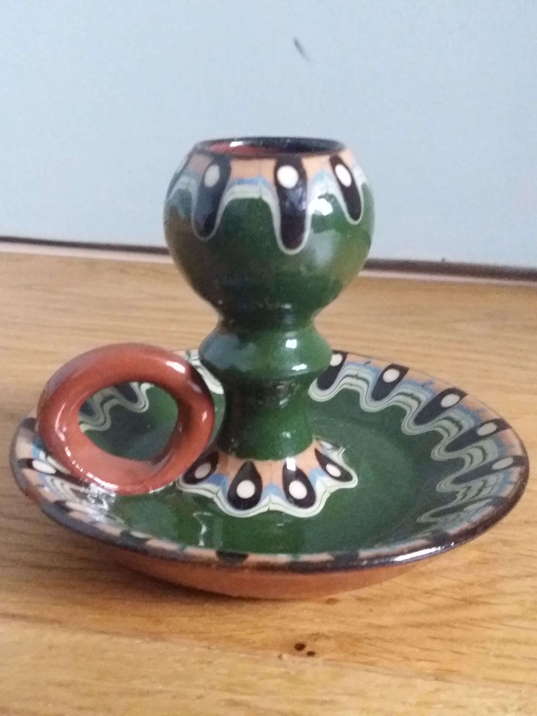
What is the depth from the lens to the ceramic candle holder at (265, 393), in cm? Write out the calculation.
Edge pixels: (11, 449), (526, 449)
Actual span parallel to the image plane ≈ 11.7 cm
Span in the image = 526 - 11 = 515 px
Focal length ≈ 770 px
Depth = focal length · actual span / span in the image = 770 · 11.7 / 515 = 17.5 cm
